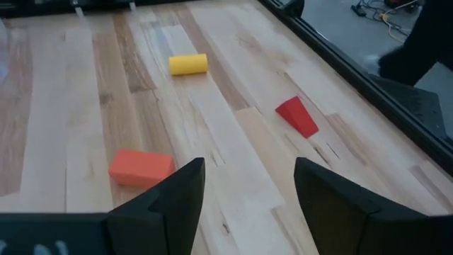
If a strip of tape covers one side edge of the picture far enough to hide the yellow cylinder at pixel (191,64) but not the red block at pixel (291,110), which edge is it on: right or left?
left
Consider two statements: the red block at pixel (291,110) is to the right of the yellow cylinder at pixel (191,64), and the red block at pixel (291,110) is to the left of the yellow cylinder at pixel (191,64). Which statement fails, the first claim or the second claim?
the second claim
